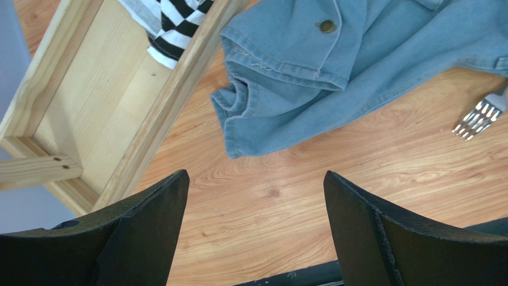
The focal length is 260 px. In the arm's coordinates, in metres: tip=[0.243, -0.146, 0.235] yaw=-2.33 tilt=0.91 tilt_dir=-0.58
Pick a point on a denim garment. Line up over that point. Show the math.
Denim garment: pixel (312, 78)
Where the gripper would land: (293, 161)
Error right in the image ≈ 0.028 m
Error up in the image ≈ 0.104 m
Image right, in the arm's axes = (cos(yaw), sin(yaw)) = (cos(-2.33), sin(-2.33)) = (-0.688, -0.725)
Image up, in the arm's axes = (-sin(yaw), cos(yaw)) = (0.725, -0.688)
Move = error right × image right + error up × image up = 0.028 × (-0.688, -0.725) + 0.104 × (0.725, -0.688) = (0.056, -0.092) m
New position = tip + move = (0.243, -0.146) + (0.056, -0.092) = (0.299, -0.238) m
Length of the move = √(0.056² + (-0.092)²) = 0.108 m
Lined up to begin with (within 0.02 m)? 0.108 ≥ 0.02, so no
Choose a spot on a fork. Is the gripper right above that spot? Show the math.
Fork: pixel (482, 116)
Where the gripper would land: (293, 161)
Error right in the image ≈ 0.230 m
Error up in the image ≈ 0.060 m
Image right, in the arm's axes = (cos(yaw), sin(yaw)) = (cos(-2.33), sin(-2.33)) = (-0.688, -0.725)
Image up, in the arm's axes = (-sin(yaw), cos(yaw)) = (0.725, -0.688)
Move = error right × image right + error up × image up = 0.230 × (-0.688, -0.725) + 0.060 × (0.725, -0.688) = (-0.115, -0.208) m
New position = tip + move = (0.243, -0.146) + (-0.115, -0.208) = (0.128, -0.354) m
Length of the move = √((-0.115)² + (-0.208)²) = 0.238 m
Lined up (within 0.02 m)? 0.238 ≥ 0.02, so no
